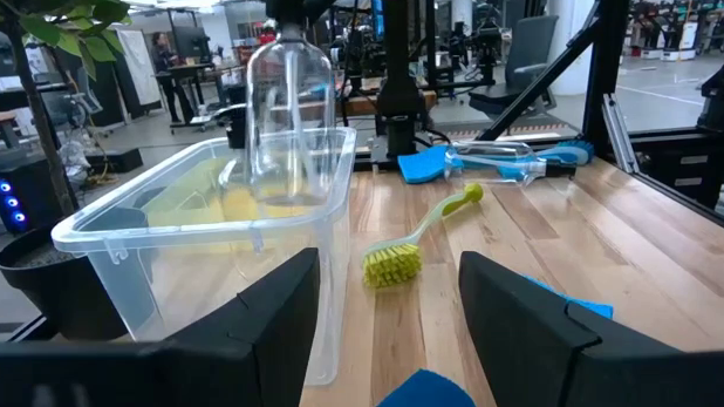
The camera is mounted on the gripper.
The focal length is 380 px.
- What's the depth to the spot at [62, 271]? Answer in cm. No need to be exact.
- Roughly 33 centimeters from the viewpoint.
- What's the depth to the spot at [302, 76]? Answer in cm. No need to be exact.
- Roughly 30 centimeters from the viewpoint.
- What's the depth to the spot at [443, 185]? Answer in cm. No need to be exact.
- Roughly 65 centimeters from the viewpoint.
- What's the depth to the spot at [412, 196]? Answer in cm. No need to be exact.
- Roughly 62 centimeters from the viewpoint.
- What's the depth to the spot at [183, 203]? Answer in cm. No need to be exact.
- Roughly 34 centimeters from the viewpoint.
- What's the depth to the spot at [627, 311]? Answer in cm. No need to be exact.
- Roughly 33 centimeters from the viewpoint.
